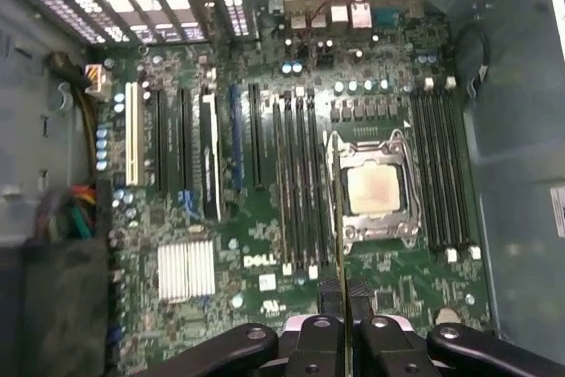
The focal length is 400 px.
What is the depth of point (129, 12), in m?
0.297
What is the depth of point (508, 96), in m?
0.294
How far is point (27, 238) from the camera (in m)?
0.246
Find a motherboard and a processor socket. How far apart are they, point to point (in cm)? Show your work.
Motherboard: at (272, 161), depth: about 34.3 cm
Processor socket: at (381, 206), depth: about 33.6 cm
Gap in the image plane: about 10.1 cm
Depth gap = 34.3 - 33.6 = 0.7 cm
Distance = sqrt(gap in the image plane^2 + depth gap^2) = sqrt(10.1^2 + 0.7^2) = 10.1 cm
